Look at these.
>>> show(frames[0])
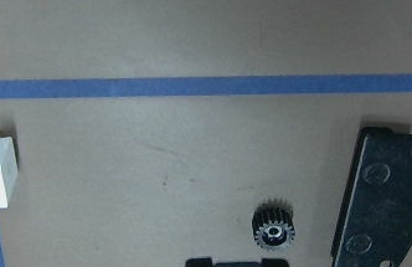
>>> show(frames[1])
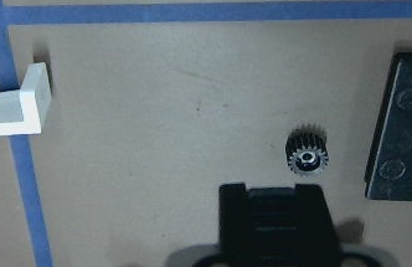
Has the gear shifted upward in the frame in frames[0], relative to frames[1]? no
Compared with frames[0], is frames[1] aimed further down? yes
